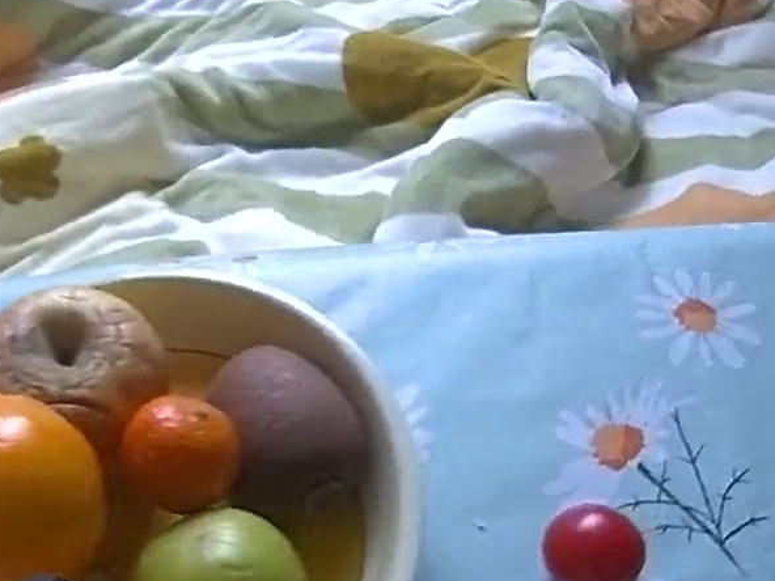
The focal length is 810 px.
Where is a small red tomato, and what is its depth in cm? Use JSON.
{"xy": [589, 542], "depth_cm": 24.3}
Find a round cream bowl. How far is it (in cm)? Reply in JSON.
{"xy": [197, 312], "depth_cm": 29.8}
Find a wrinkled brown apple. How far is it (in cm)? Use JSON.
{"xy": [73, 347], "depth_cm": 24.3}
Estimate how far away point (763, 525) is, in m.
0.271
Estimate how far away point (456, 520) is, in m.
0.274
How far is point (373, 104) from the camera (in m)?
0.691
